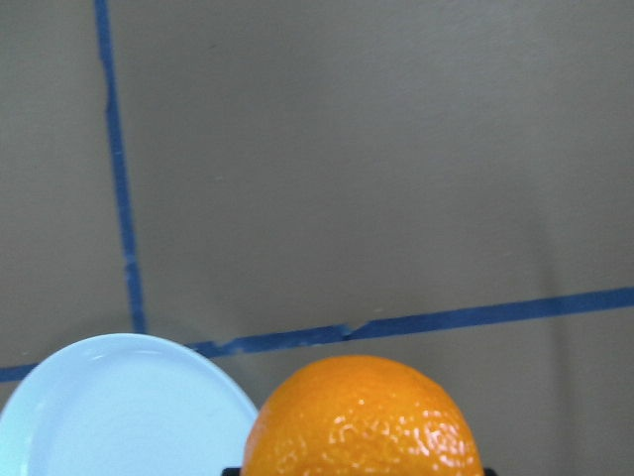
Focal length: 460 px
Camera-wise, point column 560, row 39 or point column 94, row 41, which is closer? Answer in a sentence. Point column 560, row 39 sits closer.
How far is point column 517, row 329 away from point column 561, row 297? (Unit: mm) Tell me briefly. About 30 mm, straight-line.
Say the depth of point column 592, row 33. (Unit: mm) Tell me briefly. Roughly 255 mm.
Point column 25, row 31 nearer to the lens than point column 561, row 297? No
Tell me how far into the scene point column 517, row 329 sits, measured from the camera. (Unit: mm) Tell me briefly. 257 mm or so.
